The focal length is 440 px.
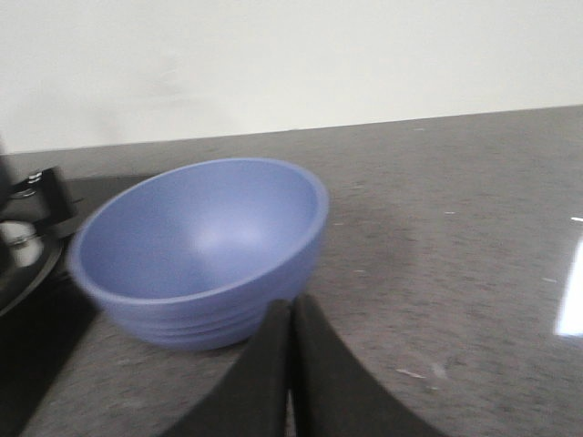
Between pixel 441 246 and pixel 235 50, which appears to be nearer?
pixel 441 246

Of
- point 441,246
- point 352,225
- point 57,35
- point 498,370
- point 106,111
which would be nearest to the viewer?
point 498,370

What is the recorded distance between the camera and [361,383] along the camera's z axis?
0.07 meters

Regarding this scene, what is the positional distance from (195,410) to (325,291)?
24.1 centimetres

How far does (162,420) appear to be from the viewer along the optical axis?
0.24 meters

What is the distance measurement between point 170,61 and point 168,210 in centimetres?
27.8

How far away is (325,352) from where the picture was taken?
85mm

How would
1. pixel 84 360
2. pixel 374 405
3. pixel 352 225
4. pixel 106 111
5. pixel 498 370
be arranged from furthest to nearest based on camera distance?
pixel 106 111 > pixel 352 225 > pixel 84 360 > pixel 498 370 > pixel 374 405

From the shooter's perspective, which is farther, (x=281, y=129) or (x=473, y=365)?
(x=281, y=129)

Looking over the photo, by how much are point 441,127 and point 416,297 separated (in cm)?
27.4

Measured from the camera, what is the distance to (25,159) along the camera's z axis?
1.899ft

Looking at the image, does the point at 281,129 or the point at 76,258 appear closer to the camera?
the point at 76,258

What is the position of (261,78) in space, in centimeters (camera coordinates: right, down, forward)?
(-3.9, -15.4, 52.8)

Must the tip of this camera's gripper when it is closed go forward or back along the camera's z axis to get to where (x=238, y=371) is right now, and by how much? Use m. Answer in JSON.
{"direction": "back", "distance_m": 0.038}

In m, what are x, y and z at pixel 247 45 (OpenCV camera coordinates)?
(-0.054, -0.186, 0.509)

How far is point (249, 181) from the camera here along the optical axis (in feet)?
1.08

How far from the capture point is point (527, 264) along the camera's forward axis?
30.2 centimetres

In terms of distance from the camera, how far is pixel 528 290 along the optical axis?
11.11 inches

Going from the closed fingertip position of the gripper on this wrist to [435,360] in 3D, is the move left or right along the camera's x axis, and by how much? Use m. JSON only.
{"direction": "right", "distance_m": 0.077}

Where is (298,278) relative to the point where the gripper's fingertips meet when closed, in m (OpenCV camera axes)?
(0.001, 0.005, 0.122)

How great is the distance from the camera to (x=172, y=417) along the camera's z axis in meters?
0.24

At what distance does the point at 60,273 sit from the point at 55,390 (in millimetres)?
116

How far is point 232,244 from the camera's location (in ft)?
1.10

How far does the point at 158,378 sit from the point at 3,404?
90mm

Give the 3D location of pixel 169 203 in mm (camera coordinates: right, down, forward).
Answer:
(-89, -4, 319)

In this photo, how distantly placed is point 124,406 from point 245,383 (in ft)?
0.69

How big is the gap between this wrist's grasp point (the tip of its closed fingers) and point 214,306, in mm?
100
